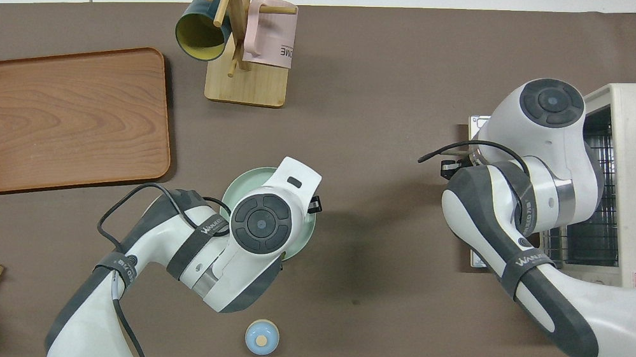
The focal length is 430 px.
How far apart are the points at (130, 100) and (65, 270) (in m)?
0.35
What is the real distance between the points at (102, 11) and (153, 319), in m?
0.63
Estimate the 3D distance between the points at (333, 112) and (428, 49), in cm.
23.4
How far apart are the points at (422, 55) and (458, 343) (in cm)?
57.8
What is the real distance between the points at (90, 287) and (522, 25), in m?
0.94
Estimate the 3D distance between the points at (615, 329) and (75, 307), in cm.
50.2
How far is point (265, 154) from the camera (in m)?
0.86
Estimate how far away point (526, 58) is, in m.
0.88
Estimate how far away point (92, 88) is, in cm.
86.8
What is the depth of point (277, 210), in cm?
49.5
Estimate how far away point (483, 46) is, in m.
0.88
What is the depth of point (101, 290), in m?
0.45
